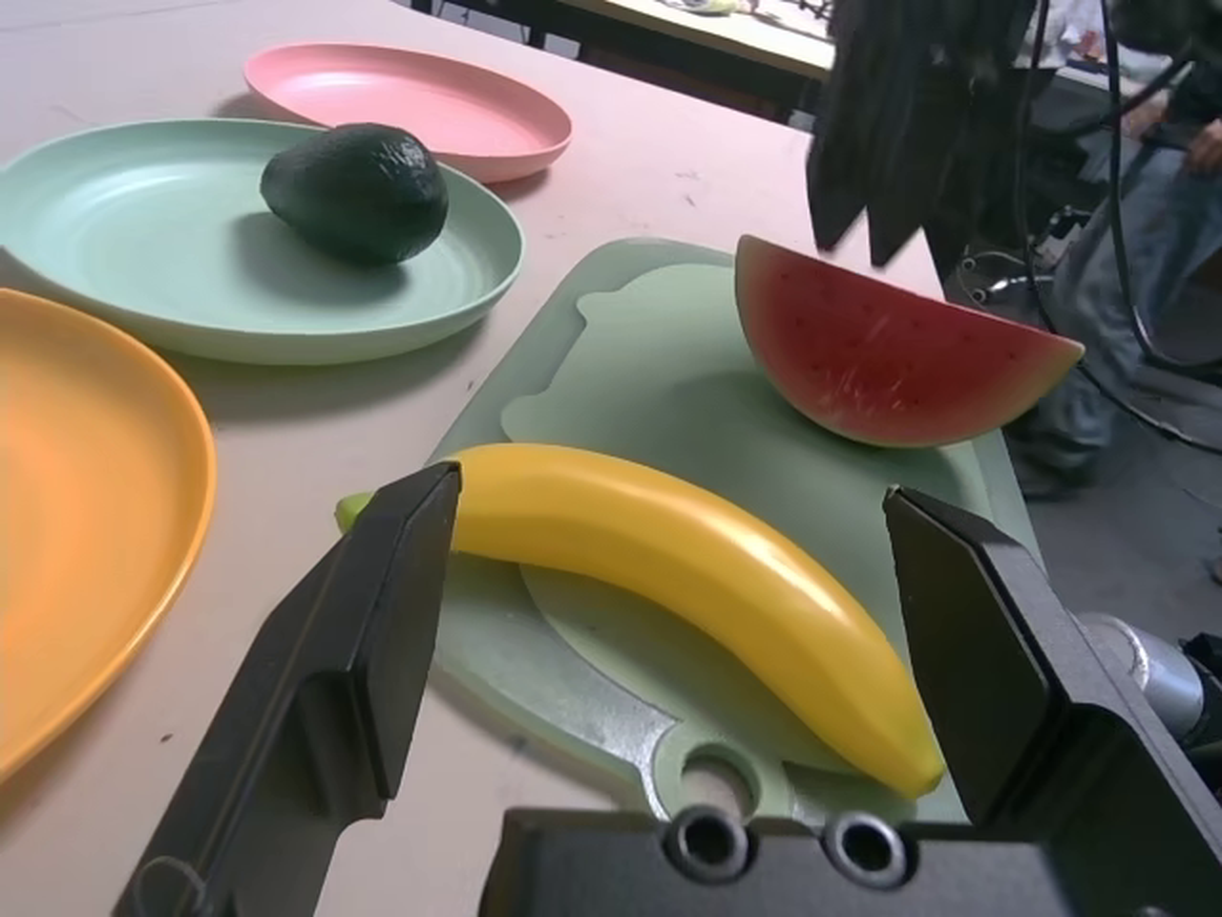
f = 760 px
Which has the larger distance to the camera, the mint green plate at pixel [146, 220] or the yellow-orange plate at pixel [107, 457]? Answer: The mint green plate sits farther back.
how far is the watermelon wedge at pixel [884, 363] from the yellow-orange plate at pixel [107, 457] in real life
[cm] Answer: Roughly 24.7 centimeters.
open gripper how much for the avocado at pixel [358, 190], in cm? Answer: About 6.2 centimeters.
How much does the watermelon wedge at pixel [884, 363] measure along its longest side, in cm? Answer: Around 11.0 centimeters long.
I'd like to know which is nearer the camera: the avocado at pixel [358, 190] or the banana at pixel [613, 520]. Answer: The banana is closer.
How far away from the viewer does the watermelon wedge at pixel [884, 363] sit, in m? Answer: It's 0.271 meters away.
